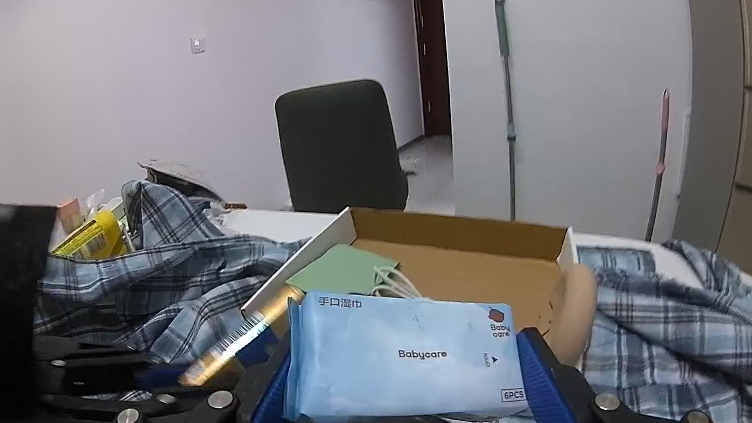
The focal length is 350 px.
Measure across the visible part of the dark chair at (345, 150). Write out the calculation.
Actual span ≈ 38.1 cm
Edges: (283, 161), (395, 142)
Apparent span = √((395 − 283)² + (161 − 142)²) = 114 px
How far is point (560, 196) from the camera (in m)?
1.290
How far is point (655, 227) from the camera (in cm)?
115.4
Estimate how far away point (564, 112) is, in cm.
113.4
